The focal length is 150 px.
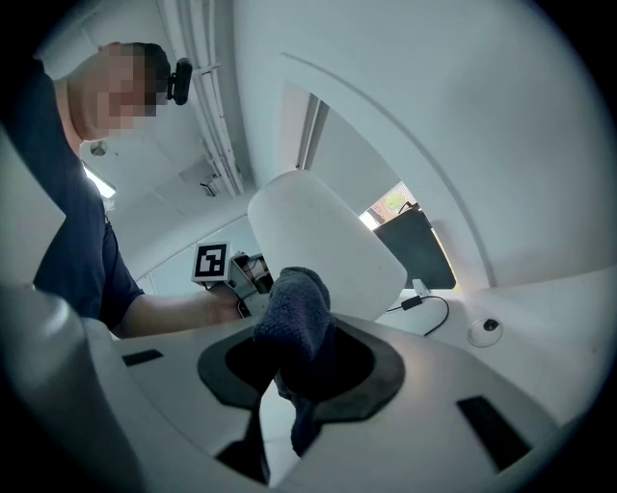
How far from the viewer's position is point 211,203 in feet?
7.967

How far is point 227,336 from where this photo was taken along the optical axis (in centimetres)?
6.5

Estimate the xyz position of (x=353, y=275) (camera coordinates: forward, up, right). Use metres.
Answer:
(0.123, -0.029, 0.040)

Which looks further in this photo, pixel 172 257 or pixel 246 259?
pixel 172 257

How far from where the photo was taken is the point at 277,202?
0.494 ft

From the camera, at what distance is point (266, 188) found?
15.6 centimetres

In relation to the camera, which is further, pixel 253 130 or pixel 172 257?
pixel 172 257

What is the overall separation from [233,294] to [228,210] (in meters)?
2.700

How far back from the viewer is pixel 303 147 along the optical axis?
0.968 meters

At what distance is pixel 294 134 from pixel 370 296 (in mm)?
1063

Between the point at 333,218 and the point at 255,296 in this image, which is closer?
the point at 333,218

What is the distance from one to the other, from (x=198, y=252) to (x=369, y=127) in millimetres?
517

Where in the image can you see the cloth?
(295, 298)

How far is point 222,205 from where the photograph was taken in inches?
96.99

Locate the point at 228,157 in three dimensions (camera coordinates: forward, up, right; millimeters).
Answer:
(1707, 1181, -1095)

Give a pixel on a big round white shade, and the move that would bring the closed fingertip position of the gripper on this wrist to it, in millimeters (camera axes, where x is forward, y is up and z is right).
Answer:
[328,241], offset (28, 55, 26)

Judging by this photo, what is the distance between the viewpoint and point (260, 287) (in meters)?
0.226

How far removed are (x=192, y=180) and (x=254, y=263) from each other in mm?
3352

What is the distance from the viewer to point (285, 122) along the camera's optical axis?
72.0 centimetres
